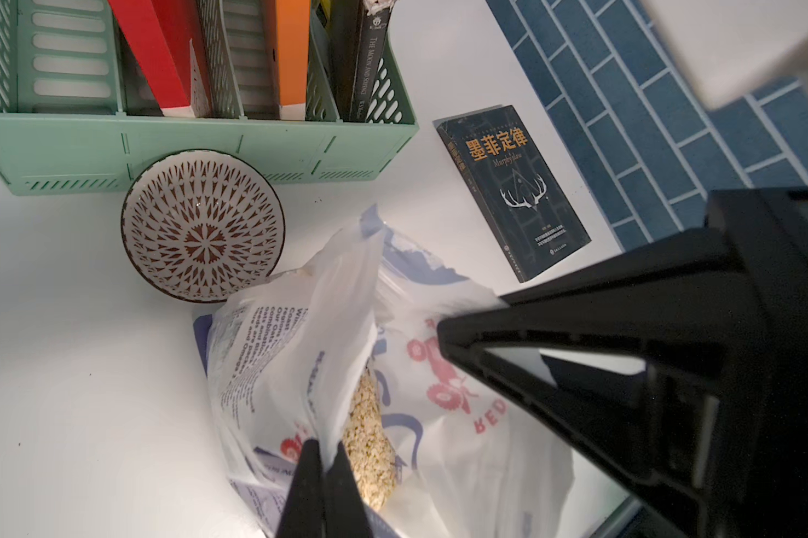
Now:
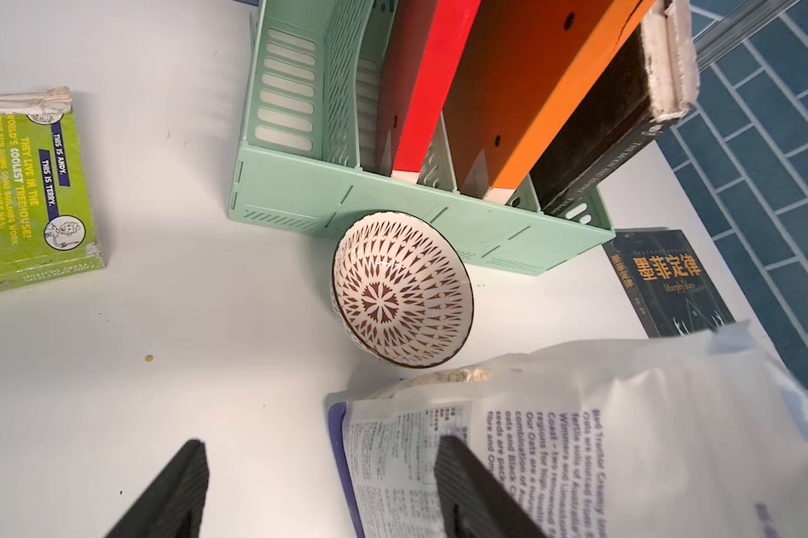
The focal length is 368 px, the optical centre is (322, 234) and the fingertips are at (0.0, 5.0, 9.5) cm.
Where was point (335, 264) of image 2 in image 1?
[124, 223]
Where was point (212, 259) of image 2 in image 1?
[0, 243]
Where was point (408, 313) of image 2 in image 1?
[236, 246]
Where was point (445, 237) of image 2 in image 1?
[251, 164]
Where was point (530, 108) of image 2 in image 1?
[275, 16]
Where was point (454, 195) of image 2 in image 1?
[241, 122]
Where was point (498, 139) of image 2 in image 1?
[273, 52]
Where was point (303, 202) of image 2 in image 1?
[85, 160]
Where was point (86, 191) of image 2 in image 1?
out of view
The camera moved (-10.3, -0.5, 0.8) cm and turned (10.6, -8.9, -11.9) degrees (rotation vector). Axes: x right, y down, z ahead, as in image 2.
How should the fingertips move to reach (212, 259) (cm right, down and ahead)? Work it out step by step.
In image 1: (0, 243)
Lens distortion: small
Without the rotation = (0, 243) rotated by (-10.6, 8.9, 11.9) degrees = (86, 252)
Shift in x = 86 - 212 = -126 px
Pixels from centre = 86 - 322 = -236 px
Depth = (focal length * move right - pixels from centre * move ahead) / shift = (368 * (-10.3) - (-236) * 0.8) / (-126) = (-3790.4 - (-188.8)) / (-126) = -3601.6 / (-126) = 28.6 cm
Right of the camera: about -8.5 cm
Down from the camera: about 1.8 cm
Offset = (right, down, depth) - fingertips = (-8.5, 1.8, 28.6) - (0.0, 5.0, 9.5) = (-8.5, -3.2, 19.1) cm
Would closing now pinch that exact spot? no
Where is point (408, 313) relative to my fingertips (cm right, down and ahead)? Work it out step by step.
In image 1: (236, 246)
Lens distortion: small
Without the rotation = (236, 246) rotated by (-10.6, 8.9, 11.9) degrees = (286, 302)
Shift in x = 286 - 408 = -122 px
Pixels from centre = 286 - 322 = -36 px
Depth = (focal length * move right - pixels from centre * move ahead) / shift = (368 * (-10.3) - (-36) * 0.8) / (-122) = (-3790.4 - (-28.8)) / (-122) = -3761.6 / (-122) = 30.8 cm
Right of the camera: about 7.2 cm
Down from the camera: about 6.2 cm
Offset = (right, down, depth) - fingertips = (7.2, 6.2, 30.8) - (0.0, 5.0, 9.5) = (7.2, 1.2, 21.3) cm
Would closing now pinch that exact spot? no
